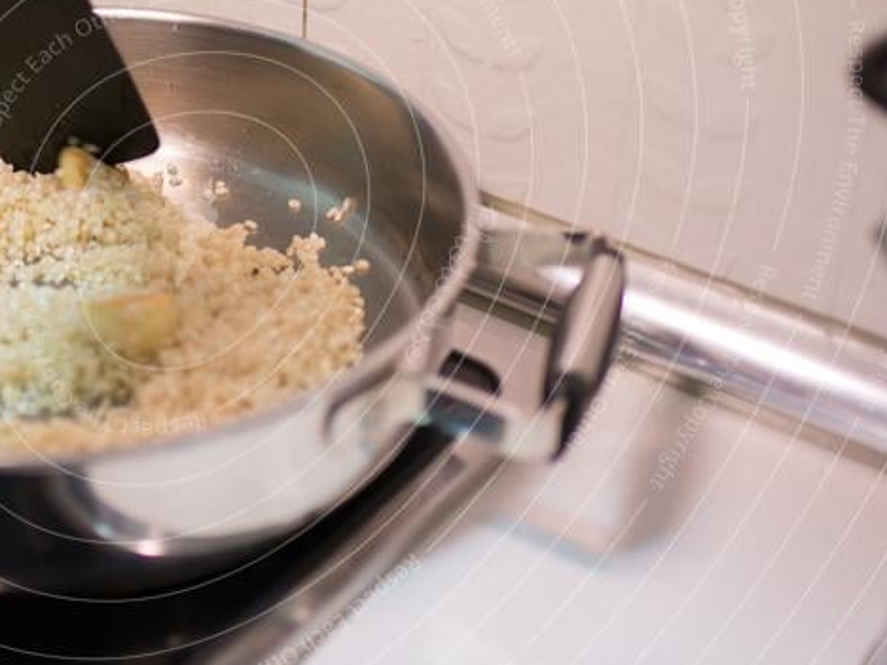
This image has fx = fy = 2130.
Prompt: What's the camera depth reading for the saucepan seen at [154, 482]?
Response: Roughly 0.608 m

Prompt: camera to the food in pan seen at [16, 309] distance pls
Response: Roughly 0.704 m

